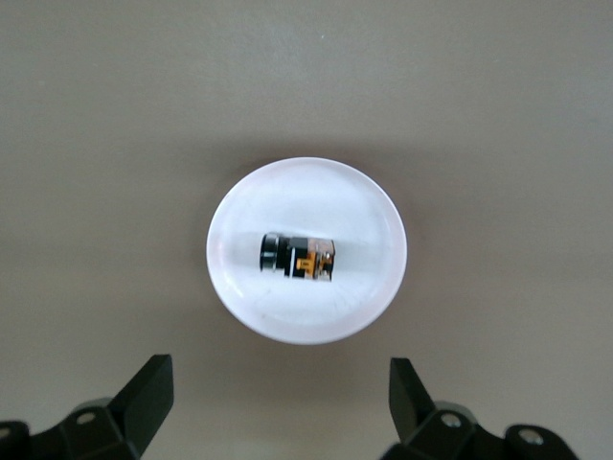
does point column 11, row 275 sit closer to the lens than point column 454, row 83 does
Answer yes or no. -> no
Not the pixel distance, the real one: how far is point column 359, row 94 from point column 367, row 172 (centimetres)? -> 6.9 cm
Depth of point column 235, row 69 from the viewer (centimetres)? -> 31.2 cm
